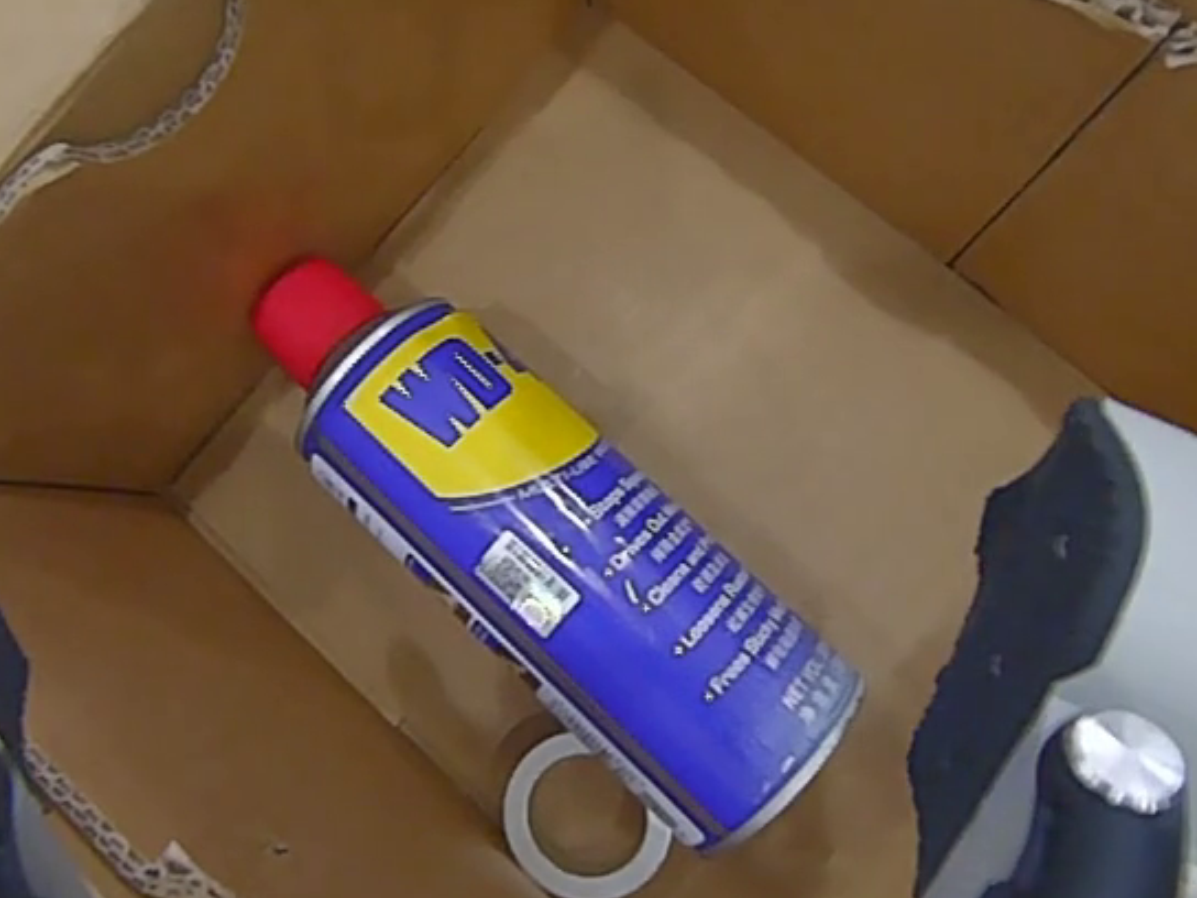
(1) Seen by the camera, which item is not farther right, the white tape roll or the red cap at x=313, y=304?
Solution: The red cap.
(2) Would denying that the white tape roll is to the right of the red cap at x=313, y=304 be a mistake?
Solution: Yes.
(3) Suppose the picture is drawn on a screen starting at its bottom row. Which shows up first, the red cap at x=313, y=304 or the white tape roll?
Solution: The white tape roll.
